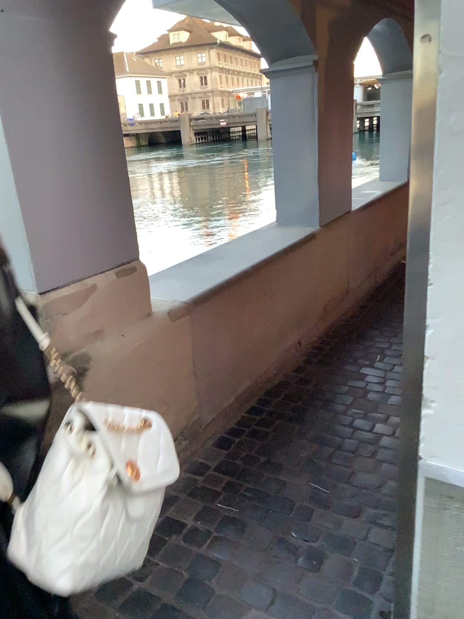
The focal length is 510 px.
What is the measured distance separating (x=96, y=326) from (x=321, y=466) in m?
1.07

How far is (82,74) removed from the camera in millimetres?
1597

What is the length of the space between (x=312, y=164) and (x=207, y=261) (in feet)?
3.28

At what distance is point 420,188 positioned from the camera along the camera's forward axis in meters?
0.85

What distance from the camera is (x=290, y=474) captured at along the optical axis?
2070mm

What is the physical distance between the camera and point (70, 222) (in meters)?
1.62

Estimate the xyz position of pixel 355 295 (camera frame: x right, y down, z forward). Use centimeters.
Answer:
(93, -6, 386)

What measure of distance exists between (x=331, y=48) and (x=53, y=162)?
2.13 metres

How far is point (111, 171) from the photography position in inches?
67.7

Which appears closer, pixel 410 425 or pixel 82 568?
pixel 82 568

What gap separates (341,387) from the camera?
2711 millimetres

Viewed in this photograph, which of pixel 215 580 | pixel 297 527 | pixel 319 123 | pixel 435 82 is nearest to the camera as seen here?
pixel 435 82

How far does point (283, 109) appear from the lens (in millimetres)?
3111

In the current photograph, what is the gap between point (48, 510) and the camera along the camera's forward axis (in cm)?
71

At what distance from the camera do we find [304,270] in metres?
3.01

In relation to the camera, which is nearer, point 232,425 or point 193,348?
point 193,348

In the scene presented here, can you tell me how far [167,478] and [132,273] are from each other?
115 cm

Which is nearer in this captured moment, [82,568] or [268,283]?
[82,568]

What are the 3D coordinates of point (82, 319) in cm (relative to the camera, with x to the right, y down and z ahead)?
(-49, 5, 170)

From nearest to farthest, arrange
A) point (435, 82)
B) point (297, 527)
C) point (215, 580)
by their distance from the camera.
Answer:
point (435, 82)
point (215, 580)
point (297, 527)

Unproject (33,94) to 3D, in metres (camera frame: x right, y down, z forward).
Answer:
(-0.56, -0.59, 1.46)

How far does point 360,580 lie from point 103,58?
5.94ft

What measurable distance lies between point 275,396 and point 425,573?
63.1 inches
